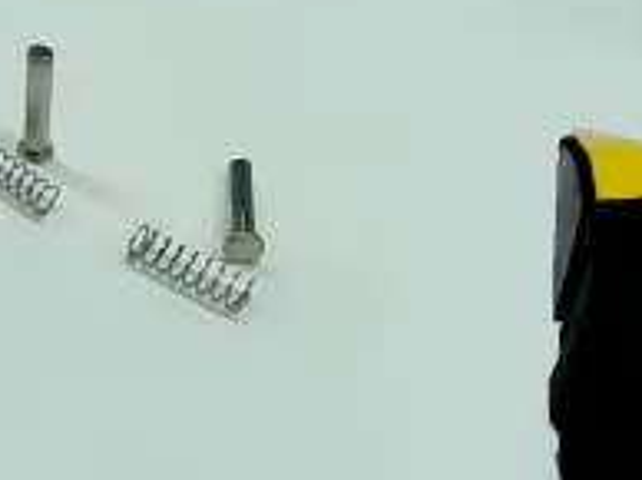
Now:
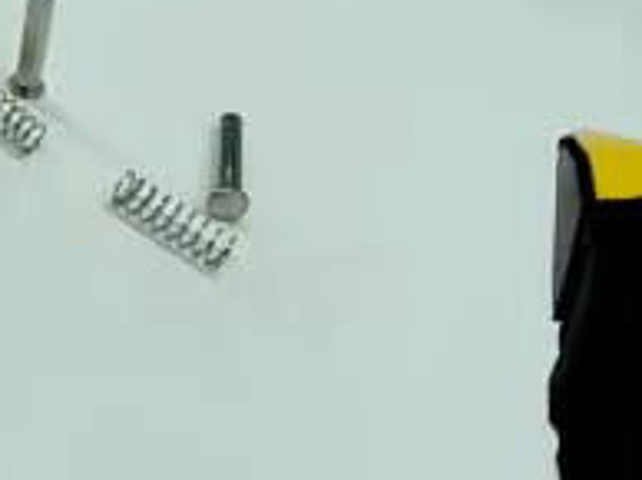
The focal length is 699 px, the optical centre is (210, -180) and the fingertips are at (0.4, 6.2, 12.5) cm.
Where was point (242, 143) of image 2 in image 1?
[253, 187]
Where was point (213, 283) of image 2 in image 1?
[232, 325]
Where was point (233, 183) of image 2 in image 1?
[247, 227]
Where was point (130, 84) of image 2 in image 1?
[138, 136]
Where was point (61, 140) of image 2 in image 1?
[74, 200]
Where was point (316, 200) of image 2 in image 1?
[326, 232]
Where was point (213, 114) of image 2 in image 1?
[222, 161]
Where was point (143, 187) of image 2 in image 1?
[158, 239]
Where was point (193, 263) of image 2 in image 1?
[212, 308]
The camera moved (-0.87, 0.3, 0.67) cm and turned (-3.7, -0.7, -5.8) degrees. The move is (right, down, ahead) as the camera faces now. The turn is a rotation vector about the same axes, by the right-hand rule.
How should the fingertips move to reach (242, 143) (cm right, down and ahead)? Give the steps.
In image 1: (253, 187)
Lens distortion: too large to triangulate
Depth by eye ≈ 29.6 cm
Right of the camera ≈ 1.5 cm
Down from the camera ≈ 14.8 cm
Offset = (right, down, depth) - fingertips = (1.5, 14.8, 29.6) - (0.4, 6.2, 12.5) = (1.1, 8.6, 17.1) cm
Between the fingers? no
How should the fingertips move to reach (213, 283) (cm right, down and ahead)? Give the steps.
In image 1: (232, 325)
Lens distortion: too large to triangulate
Depth by eye ≈ 21.5 cm
Right of the camera ≈ 0.1 cm
Down from the camera ≈ 16.9 cm
Offset = (right, down, depth) - fingertips = (0.1, 16.9, 21.5) - (0.4, 6.2, 12.5) = (-0.3, 10.7, 9.0) cm
Between the fingers? no
